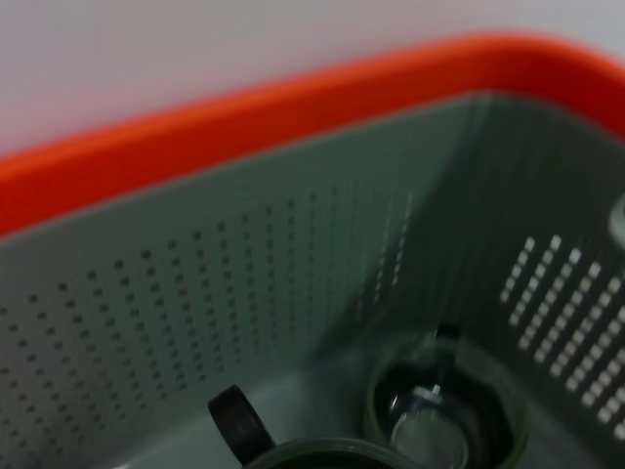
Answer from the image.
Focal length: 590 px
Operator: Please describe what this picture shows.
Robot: The picture shows a slightly blurry view into a grey perforated basket with a red-orange rim, containing two dark mugs.
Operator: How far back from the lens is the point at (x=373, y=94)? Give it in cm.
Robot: Around 22.8 cm
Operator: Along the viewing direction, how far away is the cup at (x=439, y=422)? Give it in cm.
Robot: Around 33.5 cm
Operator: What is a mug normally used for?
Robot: Drinking beverages
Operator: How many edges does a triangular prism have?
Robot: A triangular prism has nine edges.
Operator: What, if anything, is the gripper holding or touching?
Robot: No gripper is clearly visible, and nothing can be seen being held.
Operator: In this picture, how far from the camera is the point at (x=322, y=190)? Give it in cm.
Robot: Around 24.8 cm
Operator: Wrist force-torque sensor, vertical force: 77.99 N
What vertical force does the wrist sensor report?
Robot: 77.99 N
